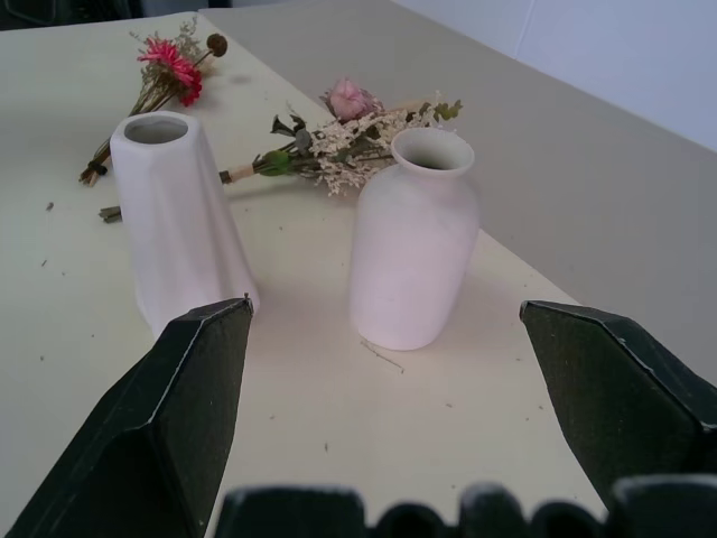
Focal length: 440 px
Depth reading at point (661,359), in cm?
6.7 cm
How far is point (336,415) from point (461,145), in cm?
17.7 cm
Could you work out the distance between point (326,288) and point (415,251), in cm?
11.4 cm
What depth would a depth sensor at the camera report for point (461,145), in cm?
25.2 cm
is point (418,414) further away than 50 cm from cam
no
